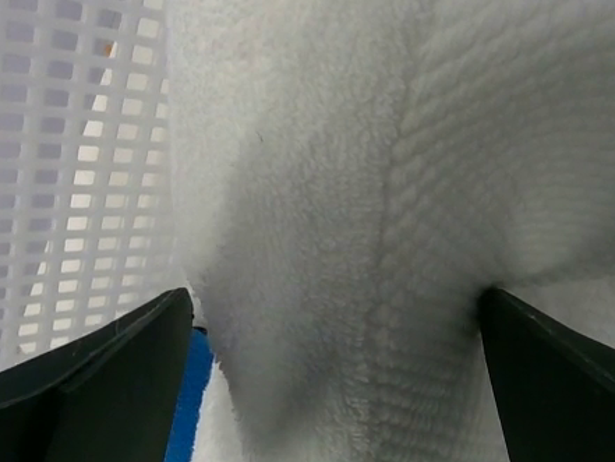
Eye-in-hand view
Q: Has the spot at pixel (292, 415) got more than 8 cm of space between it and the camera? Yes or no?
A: Yes.
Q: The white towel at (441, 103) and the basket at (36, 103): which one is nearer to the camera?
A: The white towel.
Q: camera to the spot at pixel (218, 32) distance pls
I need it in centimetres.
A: 13.6 cm.
